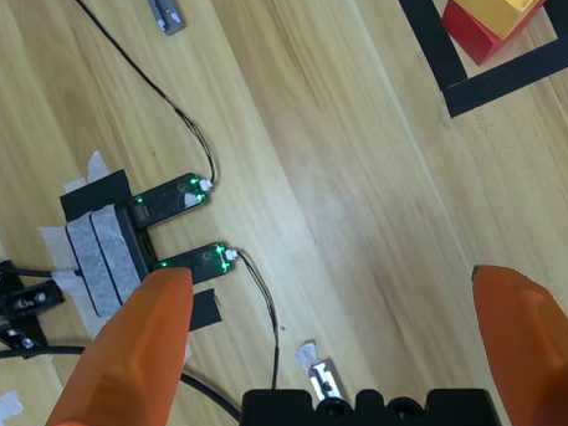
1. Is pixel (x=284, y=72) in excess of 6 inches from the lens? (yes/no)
Yes
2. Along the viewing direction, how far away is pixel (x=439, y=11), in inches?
Looks like 13.2 inches.
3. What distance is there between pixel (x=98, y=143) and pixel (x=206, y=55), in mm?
The distance is about 104 millimetres.
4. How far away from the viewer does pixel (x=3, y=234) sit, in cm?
Pixel (x=3, y=234) sits about 38.9 centimetres away.
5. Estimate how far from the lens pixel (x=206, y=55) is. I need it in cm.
36.4 centimetres.
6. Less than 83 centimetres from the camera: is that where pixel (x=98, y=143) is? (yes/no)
Yes
